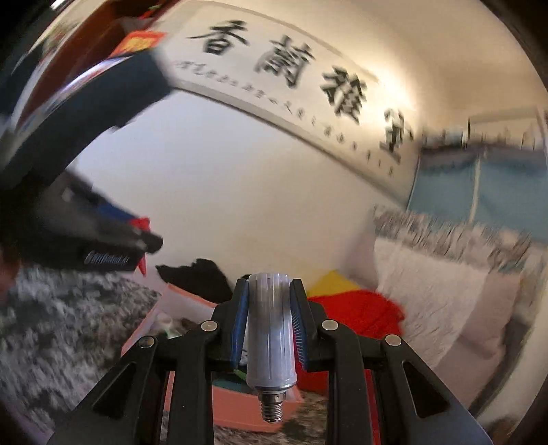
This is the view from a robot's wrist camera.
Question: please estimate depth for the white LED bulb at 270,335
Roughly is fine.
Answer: ~10 cm.

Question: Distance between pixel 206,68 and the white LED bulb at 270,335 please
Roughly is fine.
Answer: ~121 cm.

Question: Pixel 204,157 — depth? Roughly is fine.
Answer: ~91 cm.

